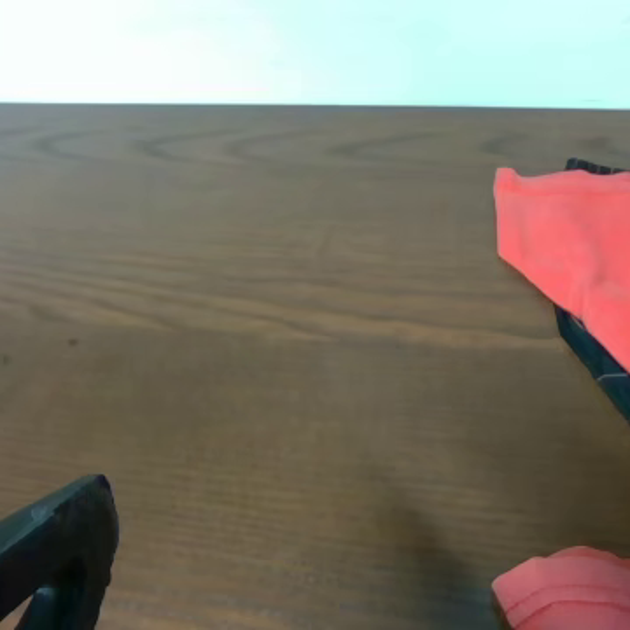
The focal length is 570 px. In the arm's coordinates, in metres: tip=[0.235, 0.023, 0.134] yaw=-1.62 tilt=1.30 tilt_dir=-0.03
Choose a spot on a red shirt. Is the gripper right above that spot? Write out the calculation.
Red shirt: pixel (588, 587)
Spot straight below the gripper: below the picture
Error right in the picture ≈ 0.064 m
Error up in the picture ≈ 0.043 m
Picture right, in the arm's axes = (cos(yaw), sin(yaw)) = (cos(-1.62), sin(-1.62)) = (-0.049, -0.999)
Picture up, in the arm's axes = (-sin(yaw), cos(yaw)) = (0.999, -0.049)
Move = error right × picture right + error up × picture up = 0.064 × (-0.049, -0.999) + 0.043 × (0.999, -0.049) = (0.040, -0.066) m
New position = tip + move = (0.235, 0.023) + (0.040, -0.066) = (0.275, -0.043) m
Length of the move = √(0.040² + (-0.066)²) = 0.077 m
Lined up (within 0.02 m)? 0.077 ≥ 0.02, so no
